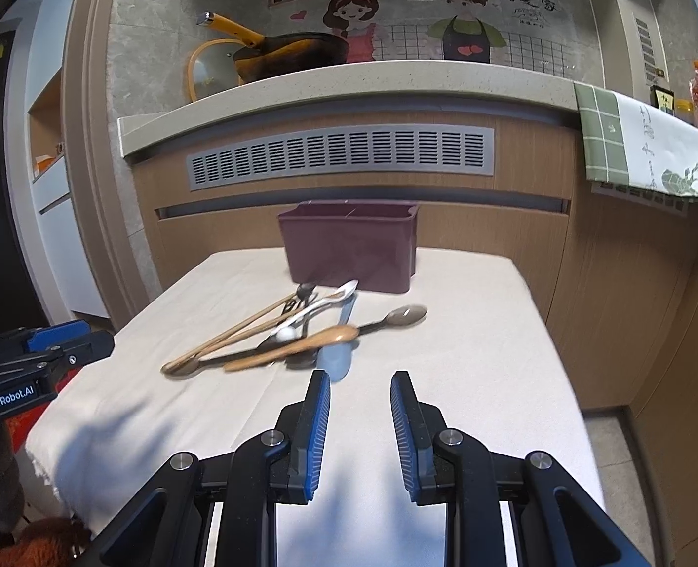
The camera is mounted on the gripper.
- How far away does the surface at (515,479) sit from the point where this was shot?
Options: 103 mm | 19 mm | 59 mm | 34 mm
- 59 mm
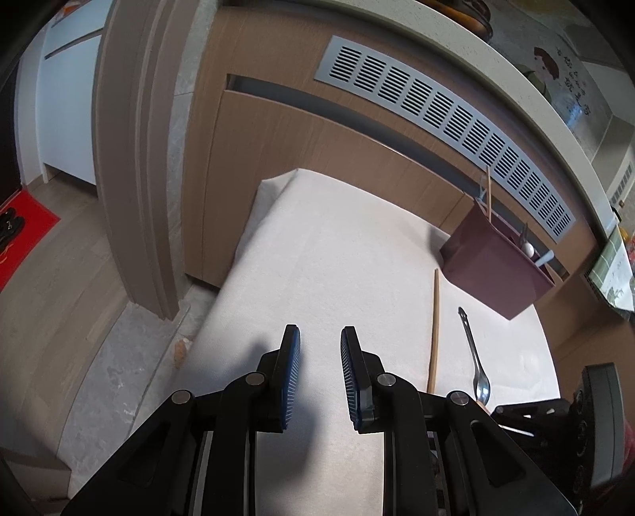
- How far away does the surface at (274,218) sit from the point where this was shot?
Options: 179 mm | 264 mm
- 264 mm
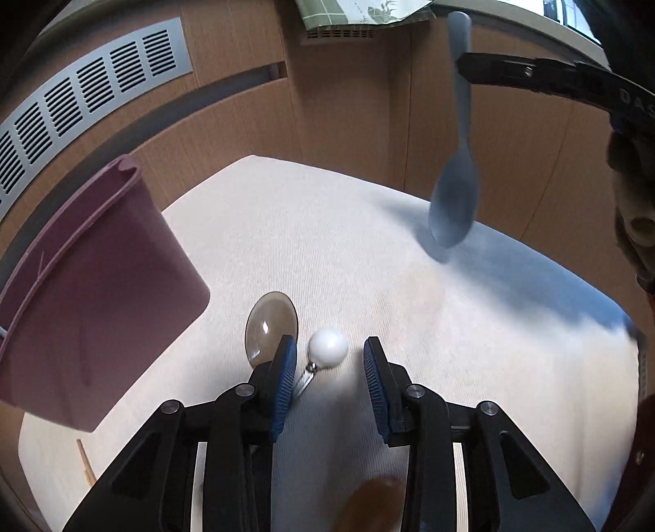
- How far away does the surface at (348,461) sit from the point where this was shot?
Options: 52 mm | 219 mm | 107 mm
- 107 mm
